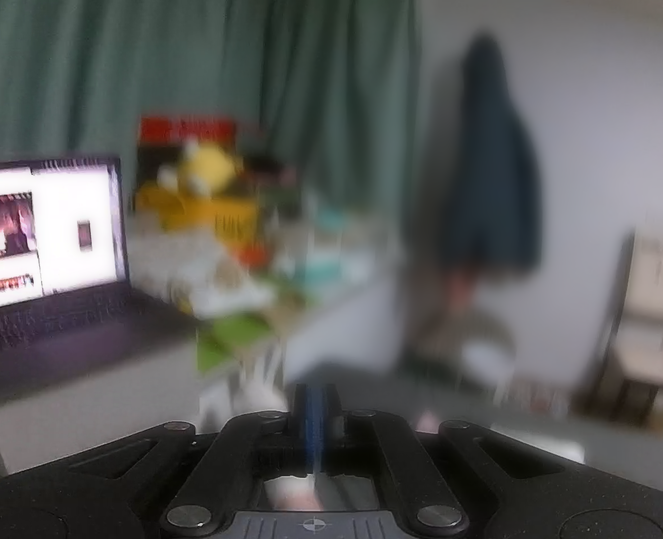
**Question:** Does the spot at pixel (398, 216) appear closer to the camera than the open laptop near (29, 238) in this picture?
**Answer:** no

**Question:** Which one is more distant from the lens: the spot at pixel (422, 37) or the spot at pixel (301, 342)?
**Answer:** Farther: the spot at pixel (422, 37)

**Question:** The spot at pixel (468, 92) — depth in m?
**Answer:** It's roughly 1.54 m from the lens.

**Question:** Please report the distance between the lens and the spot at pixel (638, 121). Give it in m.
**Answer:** 1.52 m.

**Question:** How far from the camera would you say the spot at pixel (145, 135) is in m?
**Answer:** Somewhere near 1.07 m.

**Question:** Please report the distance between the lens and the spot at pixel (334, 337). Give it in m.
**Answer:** It's 1.19 m away.

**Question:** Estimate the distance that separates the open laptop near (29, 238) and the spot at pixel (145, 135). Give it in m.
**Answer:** Looks like 0.70 m.

